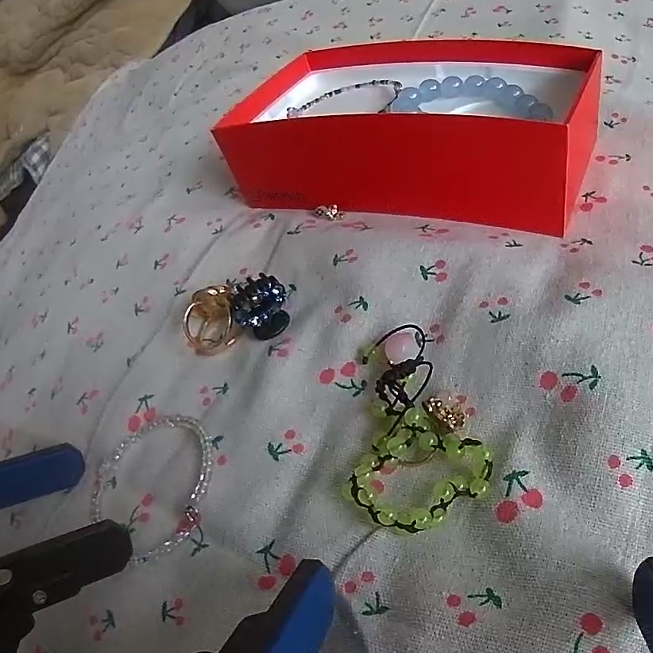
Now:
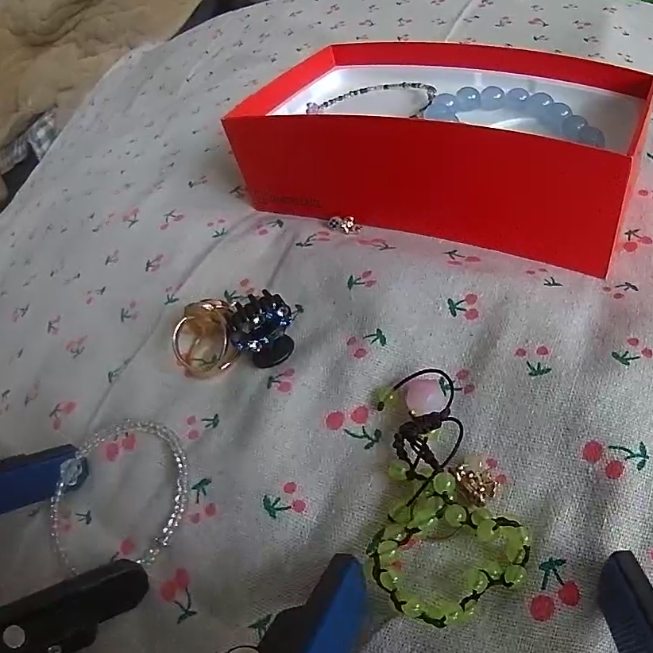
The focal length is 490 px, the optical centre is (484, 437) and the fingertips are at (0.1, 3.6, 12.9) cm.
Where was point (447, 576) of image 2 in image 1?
[422, 493]
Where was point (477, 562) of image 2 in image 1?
[446, 476]
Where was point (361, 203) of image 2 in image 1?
[342, 192]
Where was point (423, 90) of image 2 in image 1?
[390, 86]
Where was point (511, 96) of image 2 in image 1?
[469, 83]
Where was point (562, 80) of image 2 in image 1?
[515, 64]
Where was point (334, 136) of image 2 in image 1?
[313, 135]
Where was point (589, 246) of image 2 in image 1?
[543, 209]
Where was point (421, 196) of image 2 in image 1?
[393, 180]
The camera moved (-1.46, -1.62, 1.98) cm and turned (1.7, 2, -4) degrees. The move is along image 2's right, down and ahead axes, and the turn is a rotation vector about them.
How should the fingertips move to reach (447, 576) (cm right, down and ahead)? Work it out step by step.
In image 1: (422, 493)
Lens distortion: small
With the camera's turn undone = (422, 493) rotated by (-1.7, -2, 4) degrees = (400, 503)
Disparity in y = 503 - 576 = -73 px
Pixels from centre = 503 - 437 = 66 px
Depth = (focal length · move down - pixels from centre · move ahead) / disparity = (490 · (-1.62) - 66 · 1.98) / (-73) = (-793.8 - 130.68) / (-73) = -924.48 / (-73) = 12.7 cm
Right of the camera = (x - centre x) · depth / focal length = (447 - 484) · 12.7 / 490 = -1.0 cm
Down from the camera = (y - centre y) · depth / focal length = (576 - 437) · 12.7 / 490 = 3.6 cm
Offset = (right, down, depth) - fingertips = (-1.0, 3.6, 12.7) - (0.1, 3.6, 12.9) = (-1.1, 0.0, -0.2) cm
Between the fingers? yes
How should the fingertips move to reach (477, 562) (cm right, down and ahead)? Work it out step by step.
In image 1: (446, 476)
Lens distortion: small
With the camera's turn undone = (446, 476) rotated by (-1.7, -2, 4) degrees = (425, 487)
Disparity in y = 487 - 562 = -75 px
Pixels from centre = 487 - 437 = 50 px
Depth = (focal length · move down - pixels from centre · move ahead) / disparity = (490 · (-1.62) - 50 · 1.98) / (-75) = (-793.8 - 99) / (-75) = -892.8 / (-75) = 11.9 cm
Right of the camera = (x - centre x) · depth / focal length = (477 - 484) · 11.9 / 490 = -0.2 cm
Down from the camera = (y - centre y) · depth / focal length = (562 - 437) · 11.9 / 490 = 3.0 cm
Offset = (right, down, depth) - fingertips = (-0.2, 3.0, 11.9) - (0.1, 3.6, 12.9) = (-0.3, -0.6, -1.0) cm
Between the fingers? yes
